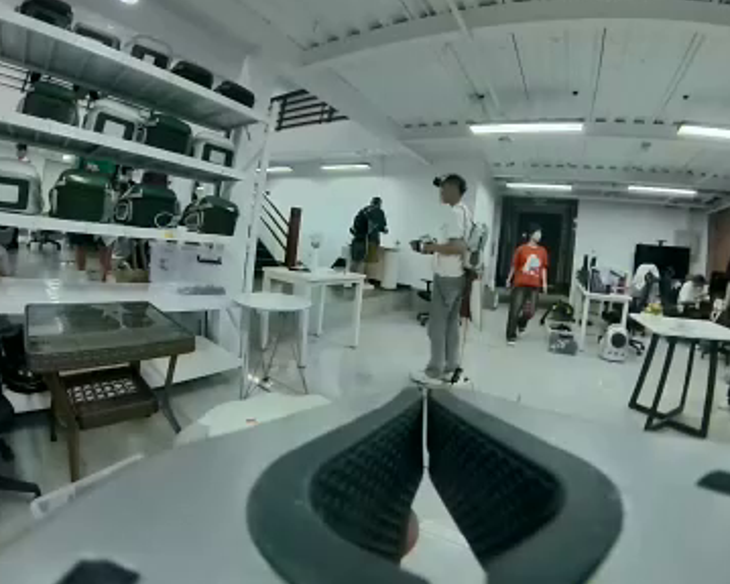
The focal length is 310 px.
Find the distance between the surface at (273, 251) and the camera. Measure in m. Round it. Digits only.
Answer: 6.22
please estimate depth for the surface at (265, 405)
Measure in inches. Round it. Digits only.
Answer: 62
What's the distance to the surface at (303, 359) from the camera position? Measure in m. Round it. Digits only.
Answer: 2.72
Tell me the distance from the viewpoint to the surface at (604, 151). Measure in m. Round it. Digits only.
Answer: 3.41
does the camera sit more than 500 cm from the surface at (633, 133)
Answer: nope
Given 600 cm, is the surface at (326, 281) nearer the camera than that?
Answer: yep
